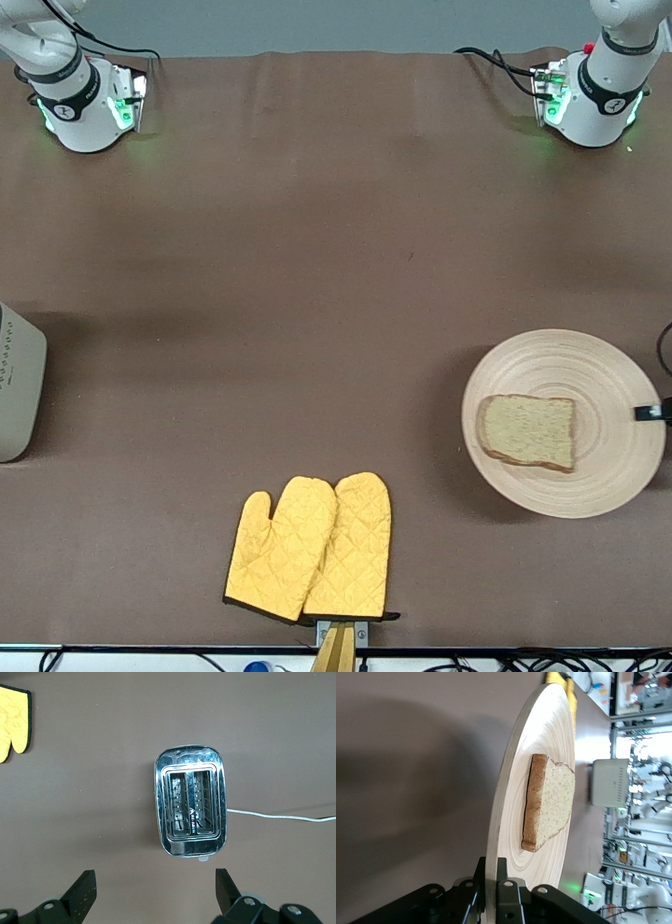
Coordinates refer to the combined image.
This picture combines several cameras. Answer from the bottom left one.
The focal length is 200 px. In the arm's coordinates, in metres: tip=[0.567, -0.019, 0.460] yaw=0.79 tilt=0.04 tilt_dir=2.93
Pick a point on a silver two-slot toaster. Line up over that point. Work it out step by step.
Silver two-slot toaster: at (191, 808)
Where the gripper would land: (166, 815)
Gap right in the image ≈ 0.057 m
Gap up in the image ≈ 0.014 m
Image right, in the arm's axes = (cos(yaw), sin(yaw)) = (cos(0.79), sin(0.79)) = (0.704, 0.710)
Image up, in the arm's axes = (-sin(yaw), cos(yaw)) = (-0.710, 0.704)
Move = gap right · image right + gap up · image up = 0.057 · (0.704, 0.710) + 0.014 · (-0.710, 0.704) = (0.030, 0.050) m
Target = tip + move = (0.567, -0.019) + (0.030, 0.050) = (0.597, 0.031) m
Distance to move = √(0.030² + 0.050²) = 0.058 m
Lined up before moving (within 0.02 m)? 0.058 ≥ 0.02, so no
